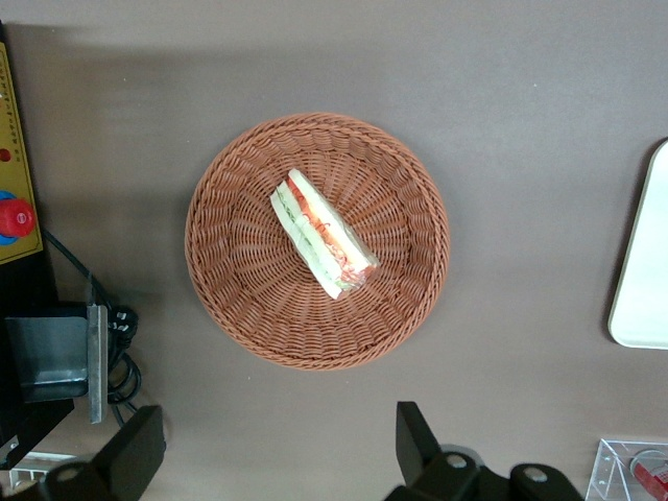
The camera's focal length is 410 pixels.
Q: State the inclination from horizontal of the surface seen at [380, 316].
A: 48°
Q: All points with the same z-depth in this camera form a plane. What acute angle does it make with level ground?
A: 13°
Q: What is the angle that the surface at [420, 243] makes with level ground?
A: 64°
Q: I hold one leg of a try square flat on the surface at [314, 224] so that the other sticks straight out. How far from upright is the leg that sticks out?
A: 40°
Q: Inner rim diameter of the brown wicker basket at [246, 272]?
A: 271 mm
